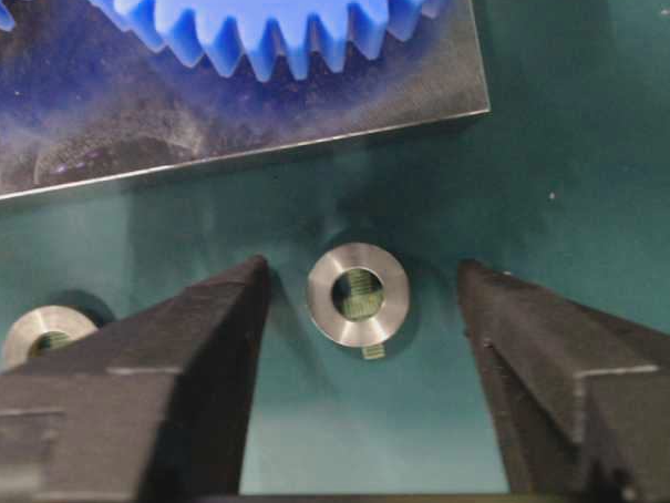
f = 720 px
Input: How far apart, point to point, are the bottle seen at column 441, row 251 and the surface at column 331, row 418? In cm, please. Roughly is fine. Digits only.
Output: bottle not found
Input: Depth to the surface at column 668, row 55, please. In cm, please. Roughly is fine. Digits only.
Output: 17
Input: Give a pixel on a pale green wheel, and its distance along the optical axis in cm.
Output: not found
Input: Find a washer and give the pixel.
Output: column 360, row 294
